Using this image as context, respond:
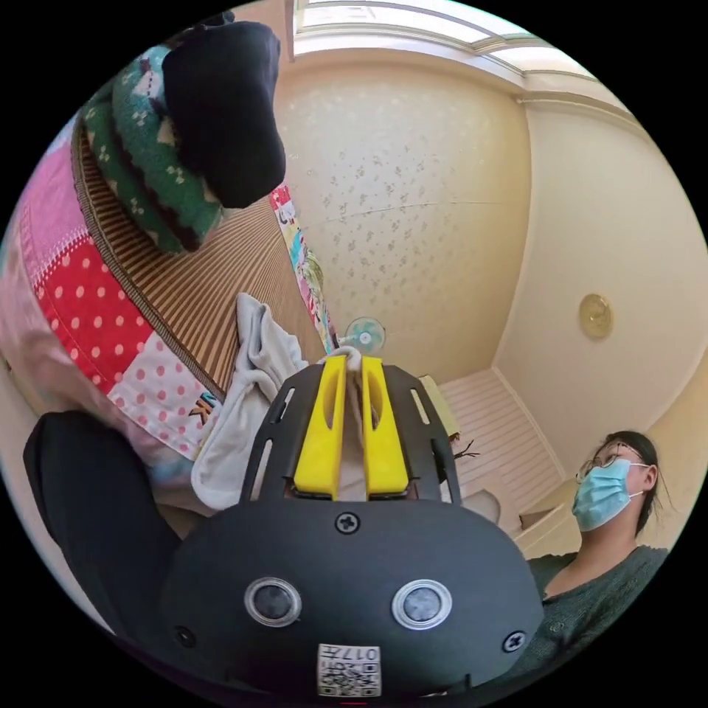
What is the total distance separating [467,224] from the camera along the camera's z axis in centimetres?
154.1

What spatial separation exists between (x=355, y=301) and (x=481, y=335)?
1901 millimetres

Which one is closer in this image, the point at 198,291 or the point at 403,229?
the point at 198,291

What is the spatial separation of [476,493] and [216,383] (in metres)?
3.111

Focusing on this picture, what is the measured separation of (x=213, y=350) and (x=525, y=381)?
3.560 m

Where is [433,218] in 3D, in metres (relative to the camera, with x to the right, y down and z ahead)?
(0.658, -1.246, 1.489)

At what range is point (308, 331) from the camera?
3.089ft

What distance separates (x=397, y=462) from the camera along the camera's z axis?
0.068 m

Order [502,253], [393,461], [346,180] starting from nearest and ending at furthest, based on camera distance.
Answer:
[393,461]
[346,180]
[502,253]

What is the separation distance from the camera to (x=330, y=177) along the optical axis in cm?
116.8

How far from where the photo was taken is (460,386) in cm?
317.2

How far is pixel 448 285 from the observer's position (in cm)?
198.9

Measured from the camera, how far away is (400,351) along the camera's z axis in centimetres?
251.8

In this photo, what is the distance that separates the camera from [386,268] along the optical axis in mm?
1760

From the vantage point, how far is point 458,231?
1580 millimetres

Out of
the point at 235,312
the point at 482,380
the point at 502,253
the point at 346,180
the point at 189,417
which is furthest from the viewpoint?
the point at 482,380

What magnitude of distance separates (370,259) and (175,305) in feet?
5.778

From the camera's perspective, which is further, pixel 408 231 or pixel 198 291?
pixel 408 231

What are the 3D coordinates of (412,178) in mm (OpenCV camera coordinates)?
(439, -1460, 1241)

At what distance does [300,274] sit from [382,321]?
1.170 meters

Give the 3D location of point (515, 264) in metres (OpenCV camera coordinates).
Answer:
(1.886, -1.163, 1.889)

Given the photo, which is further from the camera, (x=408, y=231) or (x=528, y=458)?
(x=528, y=458)

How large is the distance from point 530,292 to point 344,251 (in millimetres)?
2280
